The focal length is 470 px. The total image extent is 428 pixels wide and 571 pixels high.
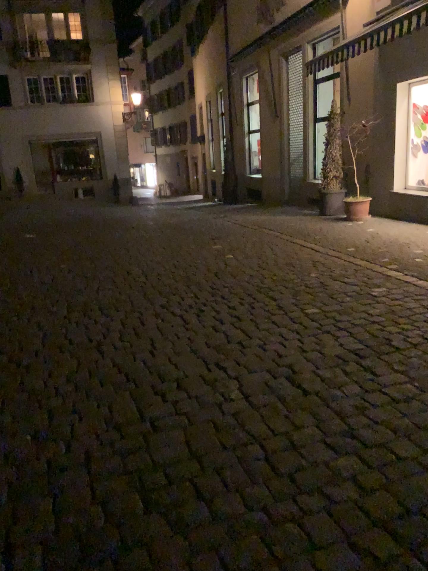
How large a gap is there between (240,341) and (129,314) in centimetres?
116

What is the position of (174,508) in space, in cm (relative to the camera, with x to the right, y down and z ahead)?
(-15, 88, 181)

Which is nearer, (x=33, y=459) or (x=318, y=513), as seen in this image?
(x=318, y=513)

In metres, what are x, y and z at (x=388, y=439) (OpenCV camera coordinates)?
(0.80, 0.73, 2.18)

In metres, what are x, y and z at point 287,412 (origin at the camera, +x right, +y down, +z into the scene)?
(0.38, 0.69, 2.44)

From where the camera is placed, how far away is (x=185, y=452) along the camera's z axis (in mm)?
2154

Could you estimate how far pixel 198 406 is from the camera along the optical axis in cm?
257

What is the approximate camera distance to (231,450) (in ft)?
7.07

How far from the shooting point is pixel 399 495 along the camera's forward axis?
182cm

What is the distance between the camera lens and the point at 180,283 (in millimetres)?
4949

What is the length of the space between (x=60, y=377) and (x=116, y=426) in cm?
75

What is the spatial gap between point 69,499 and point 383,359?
6.63ft

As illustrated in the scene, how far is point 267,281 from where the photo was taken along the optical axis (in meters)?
4.91

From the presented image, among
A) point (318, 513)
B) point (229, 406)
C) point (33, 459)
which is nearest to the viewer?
point (318, 513)

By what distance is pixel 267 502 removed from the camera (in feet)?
5.95

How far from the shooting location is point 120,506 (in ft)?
6.04

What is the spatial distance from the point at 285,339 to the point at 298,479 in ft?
5.08

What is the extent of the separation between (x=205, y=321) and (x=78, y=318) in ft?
3.61

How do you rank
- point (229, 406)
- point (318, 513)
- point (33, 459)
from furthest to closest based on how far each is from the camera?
point (229, 406) → point (33, 459) → point (318, 513)

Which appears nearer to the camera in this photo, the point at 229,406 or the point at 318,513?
the point at 318,513

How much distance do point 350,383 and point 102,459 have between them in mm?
1415

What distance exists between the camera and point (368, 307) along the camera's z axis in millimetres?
3996
